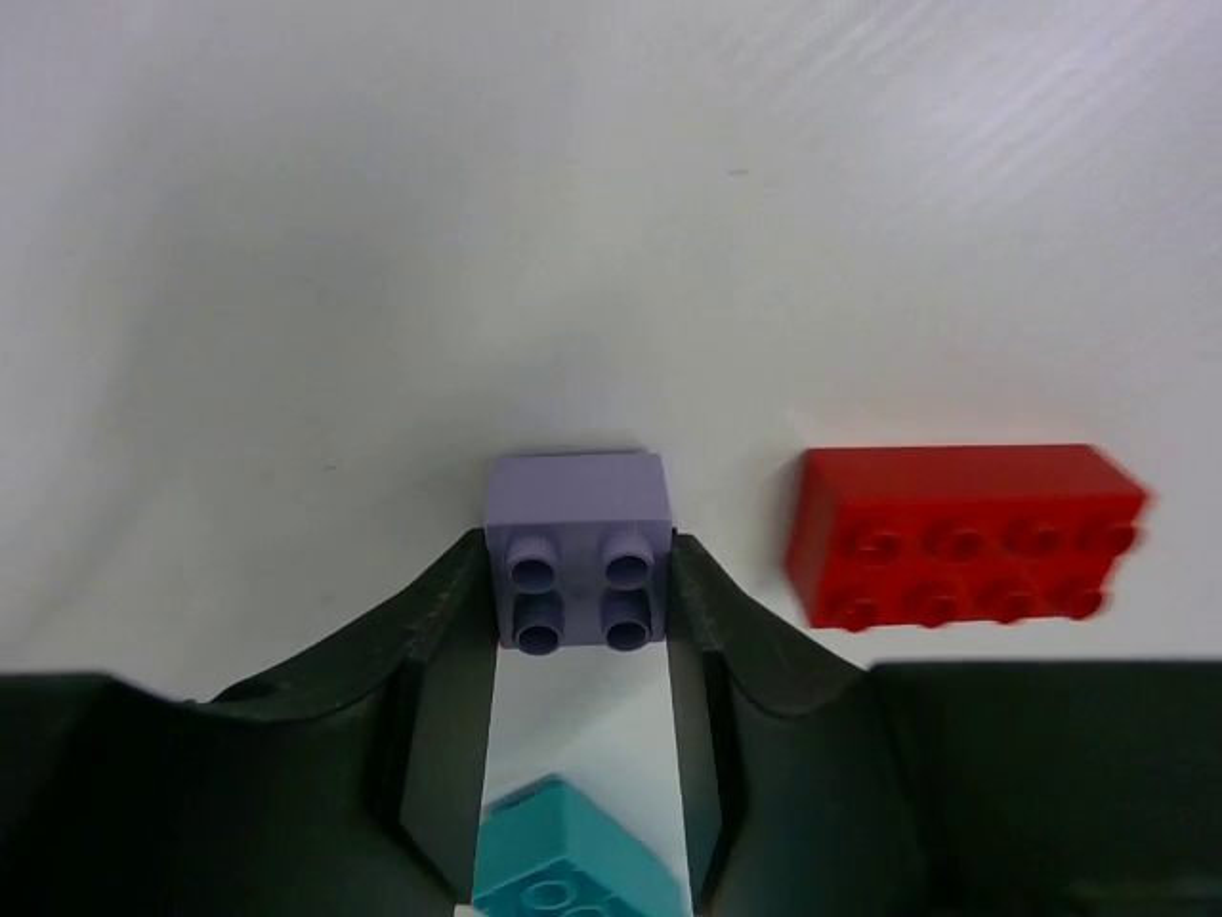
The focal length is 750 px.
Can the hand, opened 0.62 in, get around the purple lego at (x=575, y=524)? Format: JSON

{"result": false}

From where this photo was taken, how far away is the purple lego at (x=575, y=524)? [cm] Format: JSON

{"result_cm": 12.6}

